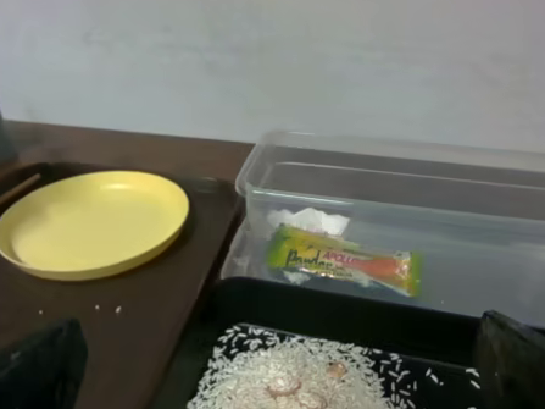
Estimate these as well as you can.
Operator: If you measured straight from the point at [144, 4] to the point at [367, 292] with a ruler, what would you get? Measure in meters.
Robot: Best guess: 0.494 m.
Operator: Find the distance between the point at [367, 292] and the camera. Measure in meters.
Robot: Roughly 0.323 m.
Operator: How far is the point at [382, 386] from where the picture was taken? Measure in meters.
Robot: The camera is 0.264 m from the point at [382, 386].
